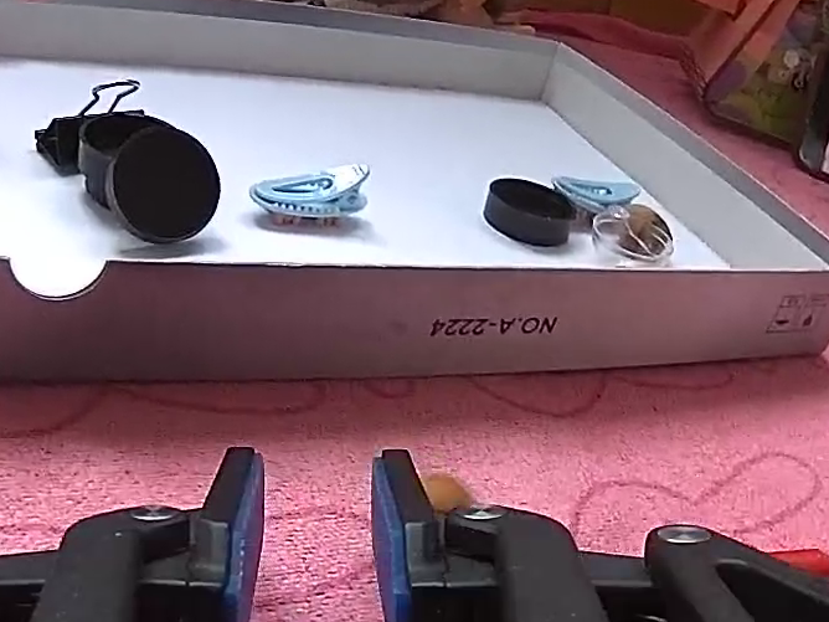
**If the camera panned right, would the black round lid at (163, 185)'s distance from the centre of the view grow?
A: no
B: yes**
B

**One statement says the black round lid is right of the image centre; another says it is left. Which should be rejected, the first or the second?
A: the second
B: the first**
B

